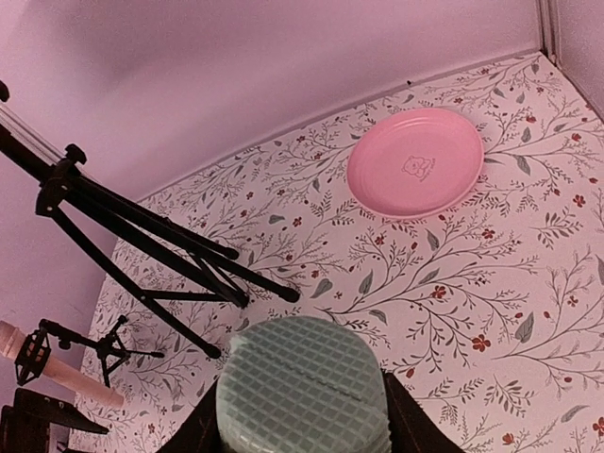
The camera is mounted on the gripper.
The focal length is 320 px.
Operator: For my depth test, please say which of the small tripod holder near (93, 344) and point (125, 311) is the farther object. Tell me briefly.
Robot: Point (125, 311) sits farther back.
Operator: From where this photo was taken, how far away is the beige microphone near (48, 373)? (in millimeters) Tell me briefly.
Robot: It's 329 millimeters away.
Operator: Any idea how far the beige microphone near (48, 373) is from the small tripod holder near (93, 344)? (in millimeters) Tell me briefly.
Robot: About 140 millimeters apart.
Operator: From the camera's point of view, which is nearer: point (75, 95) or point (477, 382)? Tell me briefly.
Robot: Point (477, 382) is nearer the lens.
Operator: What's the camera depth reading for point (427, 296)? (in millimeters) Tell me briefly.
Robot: It's roughly 336 millimeters from the lens.
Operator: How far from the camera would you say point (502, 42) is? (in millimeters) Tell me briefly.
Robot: The camera is 450 millimeters from point (502, 42).
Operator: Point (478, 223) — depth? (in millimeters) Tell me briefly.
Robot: Around 345 millimeters.
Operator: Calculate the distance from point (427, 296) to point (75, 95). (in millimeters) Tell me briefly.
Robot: It's about 812 millimeters.
